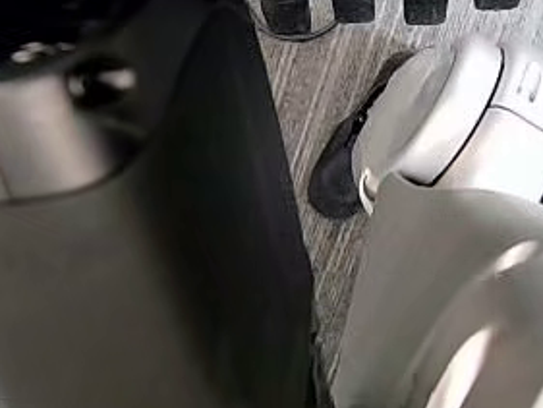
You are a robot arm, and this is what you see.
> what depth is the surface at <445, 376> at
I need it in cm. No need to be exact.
Approx. 11 centimetres
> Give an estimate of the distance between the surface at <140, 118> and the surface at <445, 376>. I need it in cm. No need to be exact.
Approx. 8 centimetres
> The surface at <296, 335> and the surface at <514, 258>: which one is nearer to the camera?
The surface at <296, 335>
